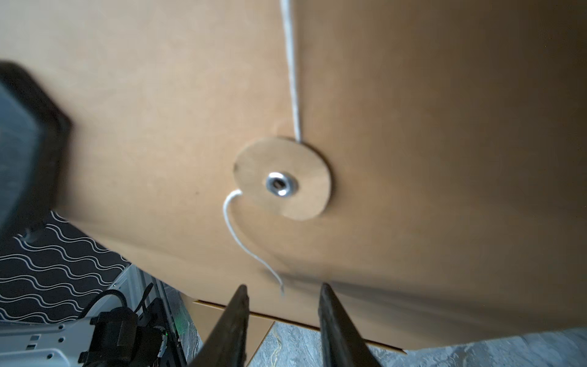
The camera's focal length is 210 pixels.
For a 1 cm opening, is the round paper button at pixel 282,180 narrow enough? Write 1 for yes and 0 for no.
0
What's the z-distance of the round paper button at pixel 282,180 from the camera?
Close to 5.8 cm.
